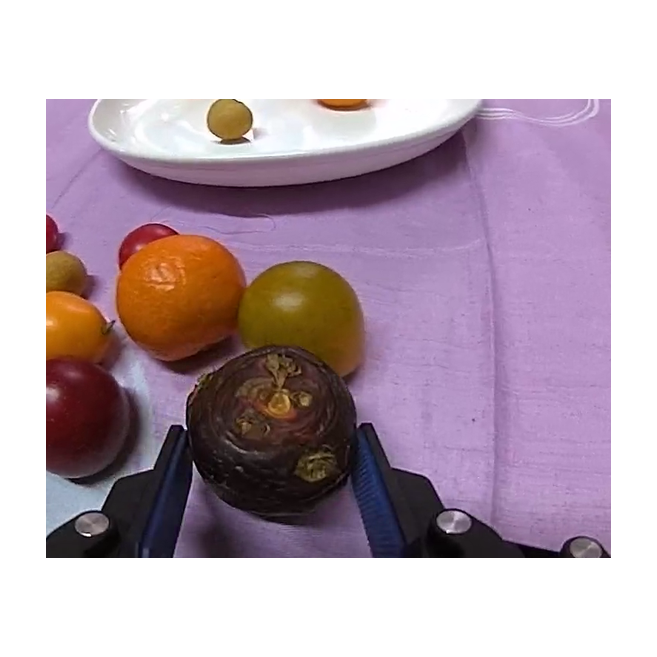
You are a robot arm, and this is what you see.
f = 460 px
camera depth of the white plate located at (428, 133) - 19.1 cm
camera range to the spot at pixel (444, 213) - 20.5 cm
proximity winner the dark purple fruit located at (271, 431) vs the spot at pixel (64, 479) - the dark purple fruit located at (271, 431)
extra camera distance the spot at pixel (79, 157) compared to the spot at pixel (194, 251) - 12.2 cm
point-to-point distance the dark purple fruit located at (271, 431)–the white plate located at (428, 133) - 15.4 cm
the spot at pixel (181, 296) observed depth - 13.4 cm
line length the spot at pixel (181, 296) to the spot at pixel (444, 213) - 13.0 cm
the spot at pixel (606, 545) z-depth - 10.7 cm
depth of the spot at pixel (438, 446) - 13.4 cm
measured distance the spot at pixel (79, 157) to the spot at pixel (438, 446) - 28.3 cm
